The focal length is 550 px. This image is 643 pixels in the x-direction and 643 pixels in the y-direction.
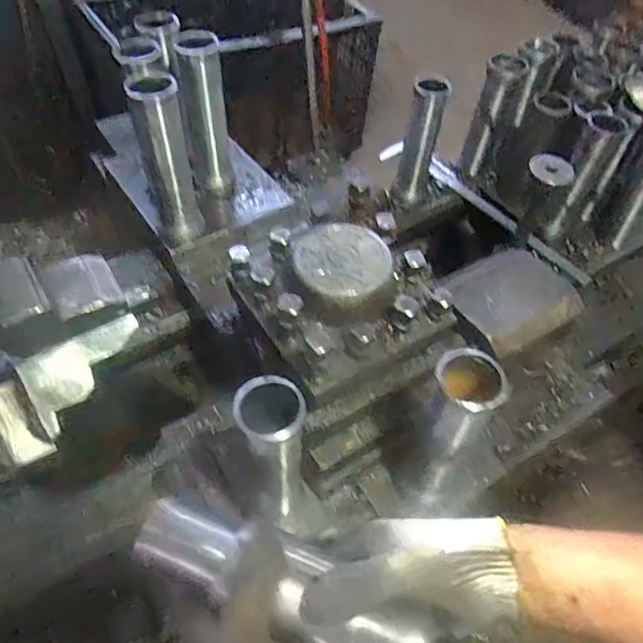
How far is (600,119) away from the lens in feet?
2.45

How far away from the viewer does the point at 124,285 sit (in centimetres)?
70.6

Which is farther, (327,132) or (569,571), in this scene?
(327,132)

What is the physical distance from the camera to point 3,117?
2.01m

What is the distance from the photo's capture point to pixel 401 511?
535 millimetres

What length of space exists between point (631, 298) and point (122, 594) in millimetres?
829

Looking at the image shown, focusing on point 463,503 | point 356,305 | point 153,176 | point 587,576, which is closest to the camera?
point 587,576

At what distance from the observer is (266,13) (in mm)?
1991

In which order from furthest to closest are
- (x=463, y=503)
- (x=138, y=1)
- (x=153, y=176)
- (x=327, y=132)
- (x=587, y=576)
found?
1. (x=138, y=1)
2. (x=327, y=132)
3. (x=153, y=176)
4. (x=463, y=503)
5. (x=587, y=576)

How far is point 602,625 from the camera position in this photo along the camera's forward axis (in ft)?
1.10

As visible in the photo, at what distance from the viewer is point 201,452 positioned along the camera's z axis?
590 mm

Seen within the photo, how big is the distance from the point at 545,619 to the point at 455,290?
12.95 inches

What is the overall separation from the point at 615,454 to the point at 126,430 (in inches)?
50.75

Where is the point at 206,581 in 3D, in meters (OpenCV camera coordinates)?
(-0.073, 0.165, 0.350)

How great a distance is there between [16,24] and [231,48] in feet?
2.82

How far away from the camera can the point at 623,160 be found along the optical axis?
0.78 m

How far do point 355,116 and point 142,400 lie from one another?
1406 millimetres

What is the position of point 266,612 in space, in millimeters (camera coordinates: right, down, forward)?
(-32, 171, 323)

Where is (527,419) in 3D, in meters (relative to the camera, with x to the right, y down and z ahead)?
(0.231, 0.110, 0.619)

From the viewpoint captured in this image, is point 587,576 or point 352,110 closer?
point 587,576

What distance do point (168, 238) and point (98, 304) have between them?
0.21 m

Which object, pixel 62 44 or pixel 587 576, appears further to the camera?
pixel 62 44

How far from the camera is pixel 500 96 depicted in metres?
0.81
